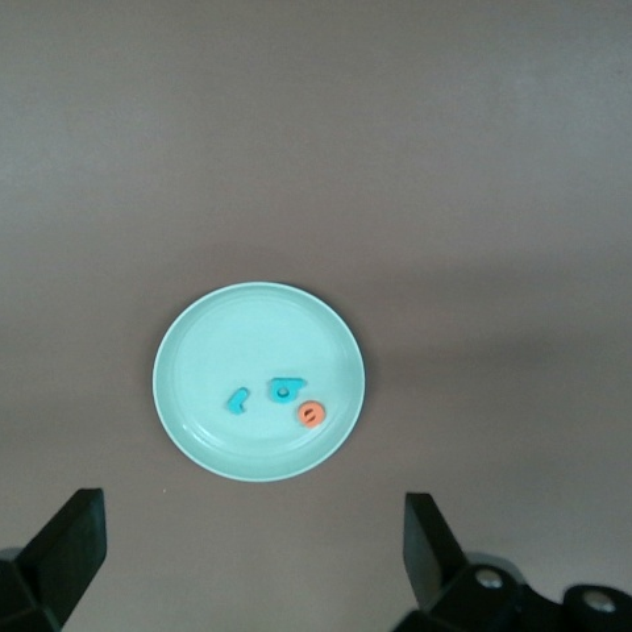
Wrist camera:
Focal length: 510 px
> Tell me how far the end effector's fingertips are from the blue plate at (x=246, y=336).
Looks like 330 mm.
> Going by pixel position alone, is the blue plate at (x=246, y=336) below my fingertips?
No.
